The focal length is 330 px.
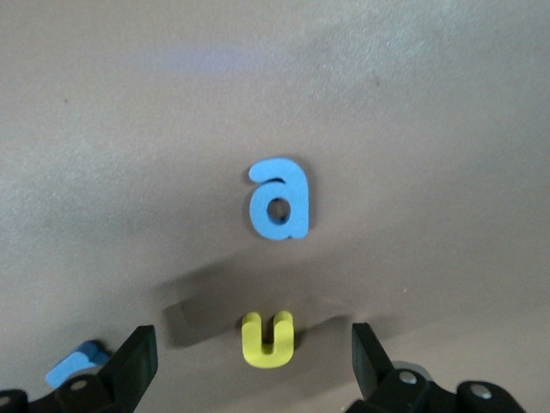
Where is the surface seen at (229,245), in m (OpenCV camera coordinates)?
(-0.021, 0.016, 0.146)

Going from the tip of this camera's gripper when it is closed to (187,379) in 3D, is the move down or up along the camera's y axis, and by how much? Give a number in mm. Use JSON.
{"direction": "down", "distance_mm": 24}

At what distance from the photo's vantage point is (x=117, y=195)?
13.9 cm

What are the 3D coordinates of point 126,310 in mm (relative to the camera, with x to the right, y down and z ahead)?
(-69, 47, 152)

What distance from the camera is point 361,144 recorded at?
0.447 feet

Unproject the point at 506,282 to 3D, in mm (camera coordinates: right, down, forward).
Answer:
(106, 35, 152)

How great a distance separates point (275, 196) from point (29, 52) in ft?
0.357

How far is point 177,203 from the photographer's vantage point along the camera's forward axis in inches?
5.54

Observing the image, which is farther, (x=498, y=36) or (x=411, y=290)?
(x=411, y=290)

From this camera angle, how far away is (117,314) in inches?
6.00

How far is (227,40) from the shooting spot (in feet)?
0.414

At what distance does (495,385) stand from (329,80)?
0.379 feet

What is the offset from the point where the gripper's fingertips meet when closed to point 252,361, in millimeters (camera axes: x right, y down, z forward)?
(-1, 10, -13)

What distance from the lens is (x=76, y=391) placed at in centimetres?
10.0

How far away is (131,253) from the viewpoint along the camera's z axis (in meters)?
0.146

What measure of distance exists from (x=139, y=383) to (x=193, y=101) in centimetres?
11.3

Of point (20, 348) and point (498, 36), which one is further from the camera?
point (20, 348)

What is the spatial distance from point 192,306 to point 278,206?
61 millimetres

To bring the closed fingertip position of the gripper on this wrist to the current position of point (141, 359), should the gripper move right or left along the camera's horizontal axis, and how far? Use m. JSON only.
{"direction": "left", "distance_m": 0.043}

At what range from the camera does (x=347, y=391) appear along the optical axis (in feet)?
0.539

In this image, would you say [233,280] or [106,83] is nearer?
[106,83]

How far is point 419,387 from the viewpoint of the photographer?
0.325 ft

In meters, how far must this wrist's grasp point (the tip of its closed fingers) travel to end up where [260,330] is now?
0.016

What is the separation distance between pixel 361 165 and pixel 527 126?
0.070 meters
